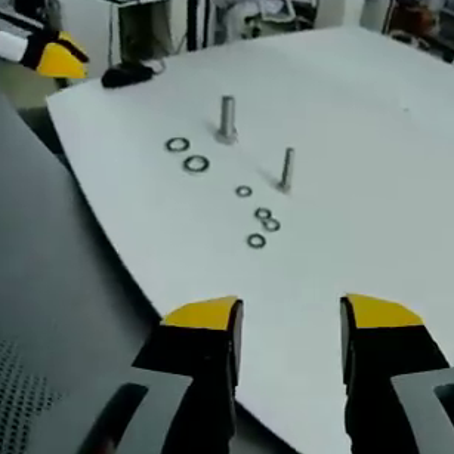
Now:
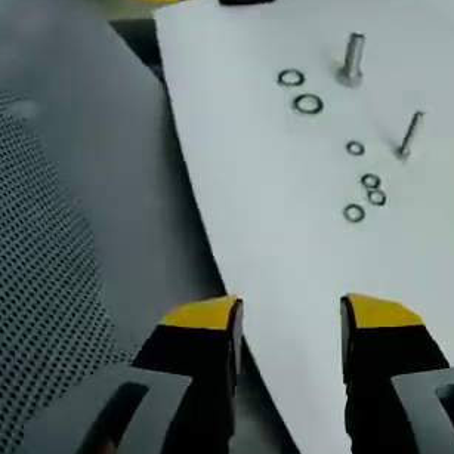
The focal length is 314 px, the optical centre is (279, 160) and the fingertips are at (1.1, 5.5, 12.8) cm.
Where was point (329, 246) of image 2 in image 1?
[242, 271]
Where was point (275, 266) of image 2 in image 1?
[202, 296]
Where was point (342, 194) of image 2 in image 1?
[241, 228]
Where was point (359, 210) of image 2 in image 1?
[260, 238]
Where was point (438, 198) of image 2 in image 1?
[324, 215]
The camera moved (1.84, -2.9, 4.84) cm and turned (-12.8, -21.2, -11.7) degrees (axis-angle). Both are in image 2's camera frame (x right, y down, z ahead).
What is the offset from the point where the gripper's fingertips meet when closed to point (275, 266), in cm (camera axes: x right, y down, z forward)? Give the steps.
Match in image 1: (202, 296)
Lens distortion: too large to triangulate
Depth by eye: about 24.4 cm
Right of the camera: about -0.3 cm
Down from the camera: about 8.7 cm
Offset = (right, down, depth) - fingertips = (-0.3, 8.7, 24.4) - (1.1, 5.5, 12.8) = (-1.4, 3.2, 11.6) cm
Between the fingers? no
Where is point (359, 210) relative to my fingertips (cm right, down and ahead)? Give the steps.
Match in image 1: (260, 238)
Lens distortion: small
With the camera's turn undone = (260, 238) rotated by (12.8, 21.2, 11.7) degrees = (369, 174)
Disparity in y = 174 - 210 = -36 px
Pixels from centre = 174 - 160 = 14 px
Depth = (focal length * move down - pixels from centre * move ahead) / disparity = (314 * (-2.9) - 14 * 4.84) / (-36) = (-910.6 - 67.76) / (-36) = -978.36 / (-36) = 27.2 cm
Right of the camera: about 7.1 cm
Down from the camera: about 4.5 cm
Offset = (right, down, depth) - fingertips = (7.1, 4.5, 27.2) - (1.1, 5.5, 12.8) = (6.0, -1.0, 14.4) cm
Between the fingers? no
